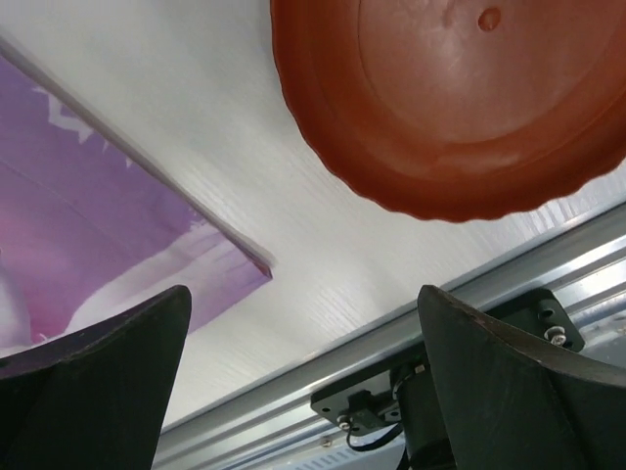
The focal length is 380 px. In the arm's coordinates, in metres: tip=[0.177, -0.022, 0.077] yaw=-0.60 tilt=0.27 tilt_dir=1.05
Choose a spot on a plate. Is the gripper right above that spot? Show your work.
Plate: at (460, 98)
Going straight down, the gripper lands at: (307, 203)
Error right in the image ≈ 0.069 m
Error up in the image ≈ 0.057 m
Image right, in the arm's axes = (cos(yaw), sin(yaw)) = (cos(-0.60), sin(-0.60)) = (0.825, -0.565)
Image up, in the arm's axes = (-sin(yaw), cos(yaw)) = (0.565, 0.825)
Move = error right · image right + error up · image up = 0.069 · (0.825, -0.565) + 0.057 · (0.565, 0.825) = (0.089, 0.008) m
New position = tip + move = (0.177, -0.022) + (0.089, 0.008) = (0.266, -0.014) m
Distance to move = √(0.089² + 0.008²) = 0.089 m
Lined up (within 0.02 m)? 0.089 ≥ 0.02, so no
